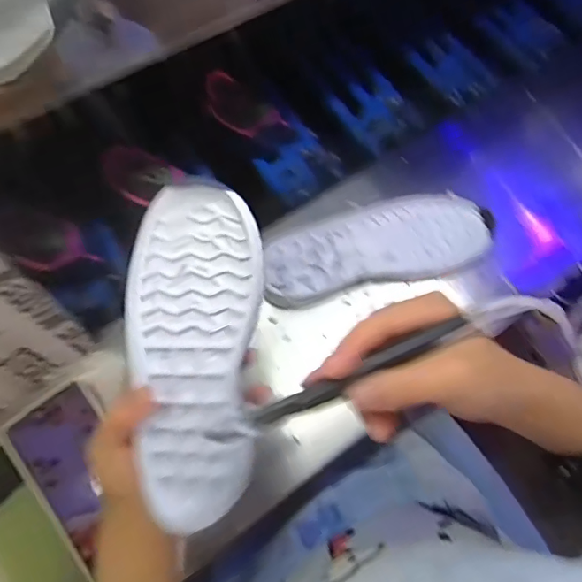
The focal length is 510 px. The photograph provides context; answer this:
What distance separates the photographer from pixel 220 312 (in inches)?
13.00

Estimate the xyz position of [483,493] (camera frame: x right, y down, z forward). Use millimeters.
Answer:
(218, 227, 573)

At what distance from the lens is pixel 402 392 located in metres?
0.27

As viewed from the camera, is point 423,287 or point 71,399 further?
point 423,287

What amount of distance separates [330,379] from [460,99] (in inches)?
22.22

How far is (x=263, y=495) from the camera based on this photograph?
2.051 ft

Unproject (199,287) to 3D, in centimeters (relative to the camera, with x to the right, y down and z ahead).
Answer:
(-5.7, -0.3, 32.9)

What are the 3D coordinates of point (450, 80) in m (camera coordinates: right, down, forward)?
(0.234, -0.309, 0.705)

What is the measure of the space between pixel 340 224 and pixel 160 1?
54.3 centimetres

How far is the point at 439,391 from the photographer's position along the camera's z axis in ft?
0.91

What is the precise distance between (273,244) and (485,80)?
0.42 m

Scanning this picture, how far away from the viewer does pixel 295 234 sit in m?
0.57

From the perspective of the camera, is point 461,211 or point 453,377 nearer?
point 453,377

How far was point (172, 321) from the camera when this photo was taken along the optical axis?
0.34m

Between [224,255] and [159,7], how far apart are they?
2.290 ft

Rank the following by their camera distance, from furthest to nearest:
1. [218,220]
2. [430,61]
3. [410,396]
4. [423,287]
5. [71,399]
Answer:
[430,61] → [423,287] → [71,399] → [218,220] → [410,396]

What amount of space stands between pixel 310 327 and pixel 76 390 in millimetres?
235

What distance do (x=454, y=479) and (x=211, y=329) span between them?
1.282ft

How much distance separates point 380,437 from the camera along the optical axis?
28.6 cm

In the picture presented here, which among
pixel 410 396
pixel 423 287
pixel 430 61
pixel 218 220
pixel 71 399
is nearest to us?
pixel 410 396

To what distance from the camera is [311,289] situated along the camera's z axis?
1.796ft

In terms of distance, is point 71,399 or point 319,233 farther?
point 319,233

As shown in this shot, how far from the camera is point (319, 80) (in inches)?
27.42
